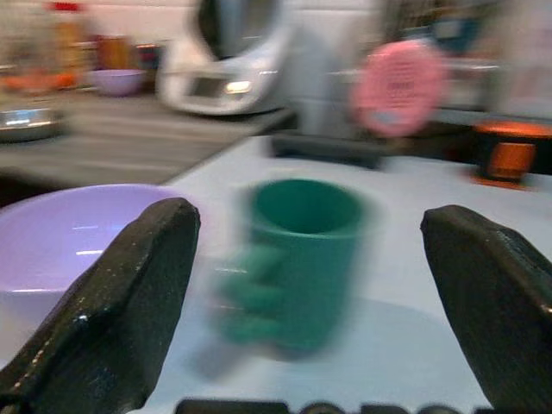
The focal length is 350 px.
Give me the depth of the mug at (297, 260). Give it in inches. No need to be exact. It's 7 inches away.
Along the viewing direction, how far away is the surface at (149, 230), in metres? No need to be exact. The depth is 0.08 metres.
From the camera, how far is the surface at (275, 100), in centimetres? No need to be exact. 87 centimetres or so.
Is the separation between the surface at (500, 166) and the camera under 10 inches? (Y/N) N
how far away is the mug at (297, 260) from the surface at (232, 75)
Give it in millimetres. Looks like 708 millimetres.
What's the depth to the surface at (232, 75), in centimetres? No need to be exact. 80 centimetres, roughly.
